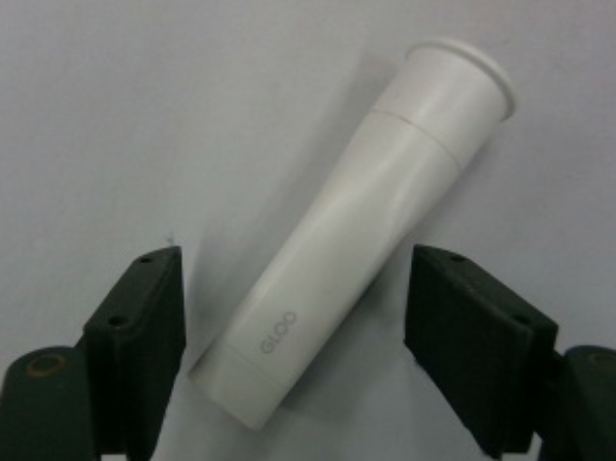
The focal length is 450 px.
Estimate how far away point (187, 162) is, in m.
0.115
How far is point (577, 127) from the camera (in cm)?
10.7
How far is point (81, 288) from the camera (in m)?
0.117
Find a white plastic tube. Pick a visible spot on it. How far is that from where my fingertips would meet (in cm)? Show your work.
Where the fingertips would meet: pixel (301, 273), depth ≈ 11.2 cm
White plastic tube: pixel (445, 104), depth ≈ 8.7 cm
Ahead = object depth - fingertip depth = 8.7 - 11.2 = -2.5 cm
Right of the fingertips ≈ 2.6 cm
Down from the fingertips ≈ -3.4 cm
Straight-line distance = √(ahead² + right² + down²) = √((-2.5)² + 2.6² + (-3.4)²) = 5.0 cm
